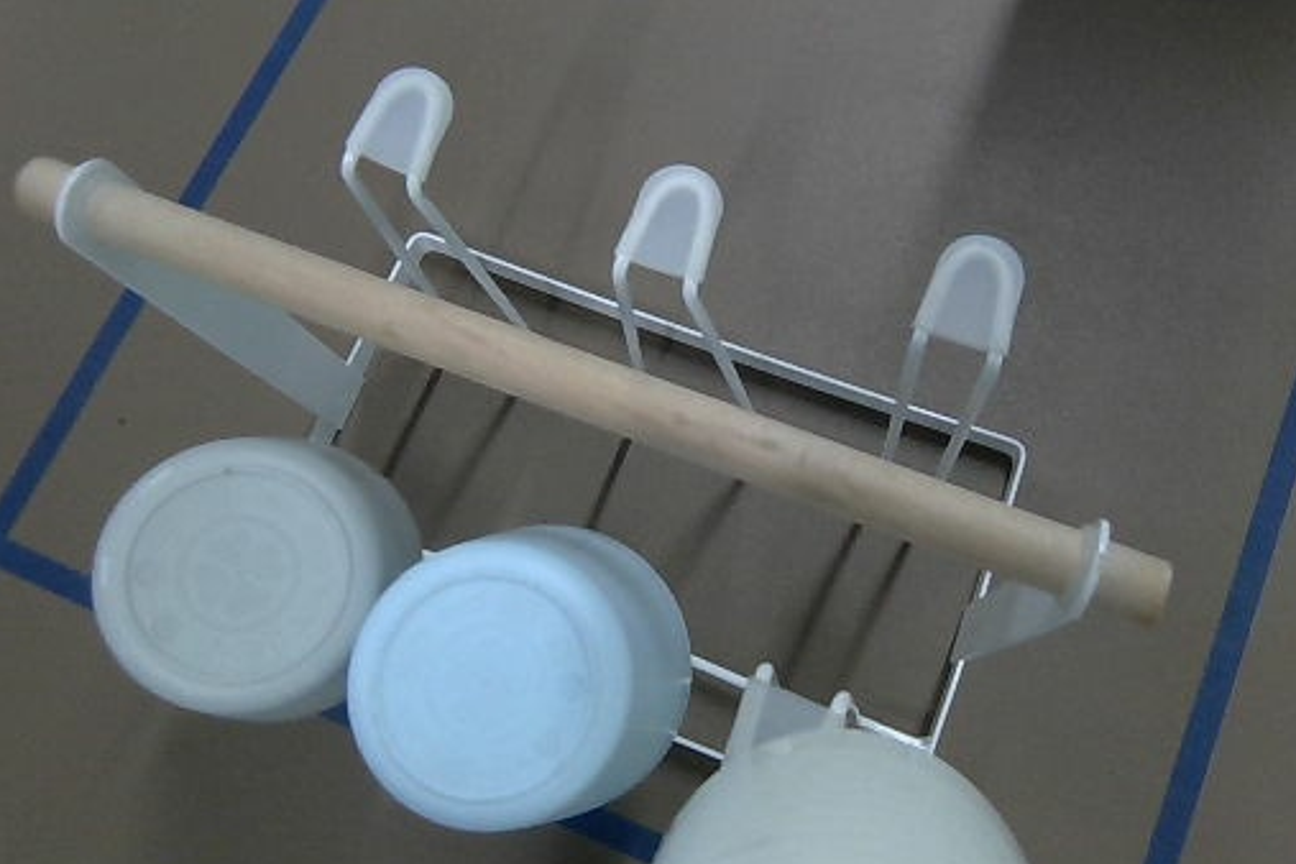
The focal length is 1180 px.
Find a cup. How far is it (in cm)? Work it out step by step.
Pixel: (522, 660)
Endpoints: (481, 541), (557, 817)
Span in the image = sqrt((557 - 481)^2 + (817 - 541)^2) = 286 px
Physical span ≈ 5.7 cm
Distance = focal length * physical span / span in the image = 1180 * 5.7 / 286 = 23.5 cm
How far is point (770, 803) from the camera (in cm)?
16.0
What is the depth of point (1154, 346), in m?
0.42
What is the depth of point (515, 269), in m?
0.42
